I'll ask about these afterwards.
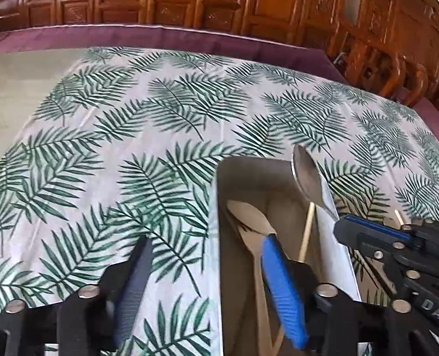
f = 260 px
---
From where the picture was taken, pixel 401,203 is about 35.1 centimetres away.
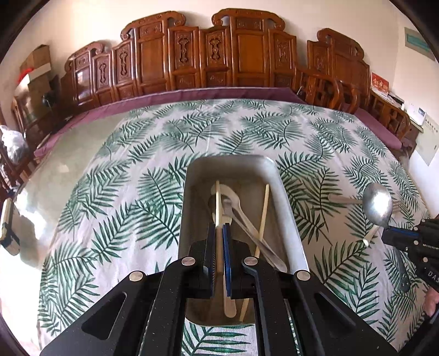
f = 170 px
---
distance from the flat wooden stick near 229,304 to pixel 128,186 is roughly 25.5 centimetres
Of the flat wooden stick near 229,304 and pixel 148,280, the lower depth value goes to pixel 148,280.
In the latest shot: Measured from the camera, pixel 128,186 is 27.8 centimetres away.
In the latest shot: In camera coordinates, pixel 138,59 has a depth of 87.6 centimetres.
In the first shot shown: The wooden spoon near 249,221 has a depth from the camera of 25.8 centimetres.
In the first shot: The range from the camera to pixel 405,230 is 14.2 centimetres.
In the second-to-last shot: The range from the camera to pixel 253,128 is 39.4 centimetres.
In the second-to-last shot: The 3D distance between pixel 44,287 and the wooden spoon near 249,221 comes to 21.0 centimetres.
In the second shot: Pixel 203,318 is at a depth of 14.2 centimetres.
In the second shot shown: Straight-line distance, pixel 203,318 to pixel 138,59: 144.3 centimetres.
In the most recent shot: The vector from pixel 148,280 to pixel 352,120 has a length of 79.4 centimetres.
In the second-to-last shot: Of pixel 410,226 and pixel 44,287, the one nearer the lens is pixel 410,226.
